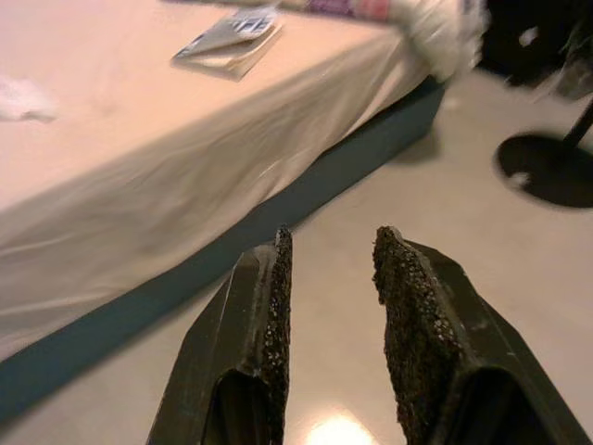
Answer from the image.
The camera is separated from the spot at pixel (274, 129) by 69.6 cm.
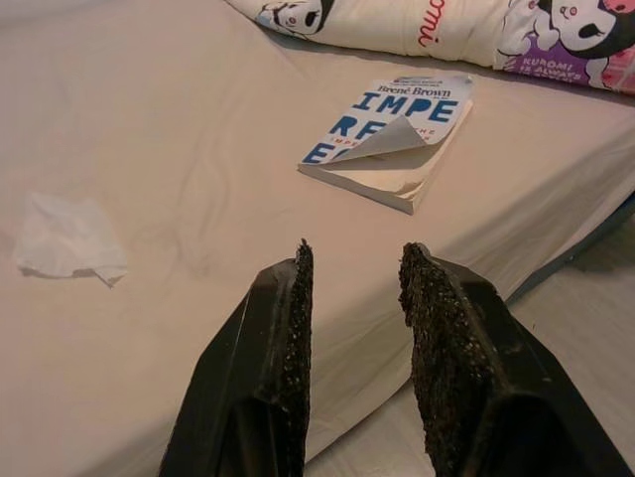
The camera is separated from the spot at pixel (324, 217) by 42.3 cm.
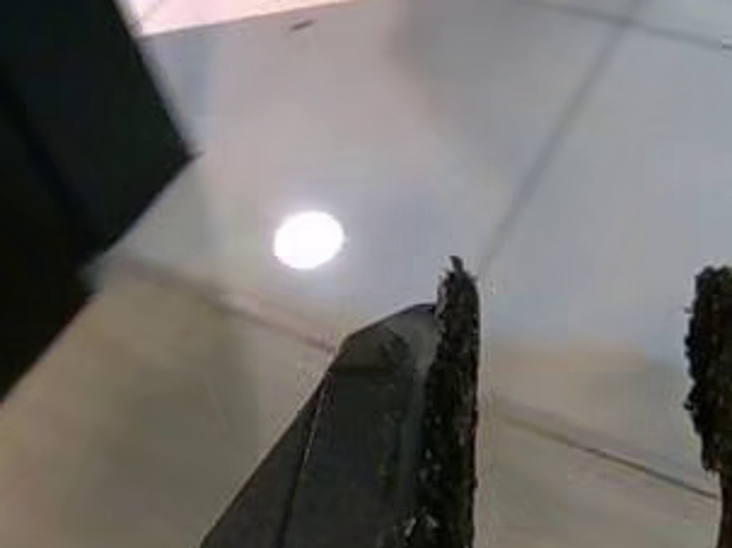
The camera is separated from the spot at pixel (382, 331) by 8.8 cm.
